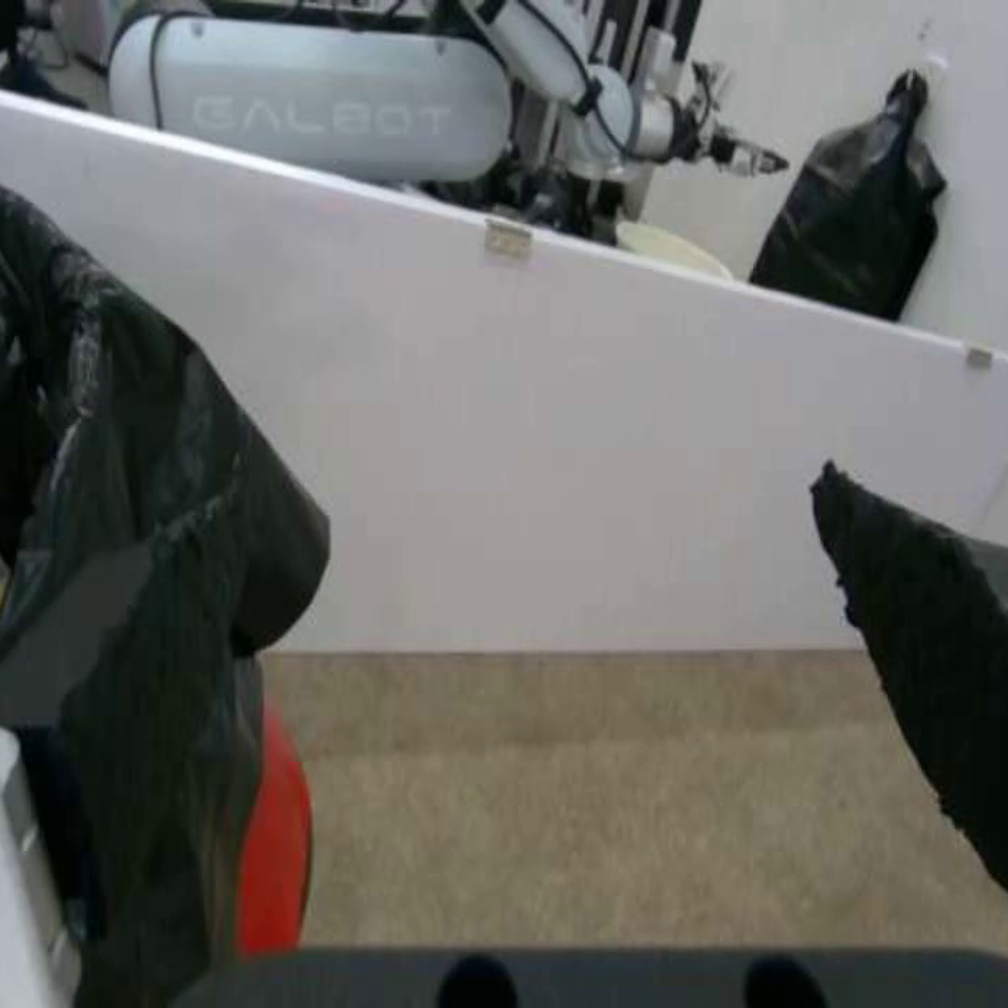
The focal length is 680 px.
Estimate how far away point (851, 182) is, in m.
1.20
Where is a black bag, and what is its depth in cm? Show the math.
Position in the image: (850, 240)
Edges: (805, 164), (936, 224)
Span in pixels = sqrt((936 - 805)**2 + (224 - 164)**2) = 144 px
Physical span ~ 25.2 cm
Depth = focal length * physical span / span in pixels = 680 * 25.2 / 144 = 119.0 cm
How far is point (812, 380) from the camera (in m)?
0.81
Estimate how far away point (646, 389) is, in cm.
74.2
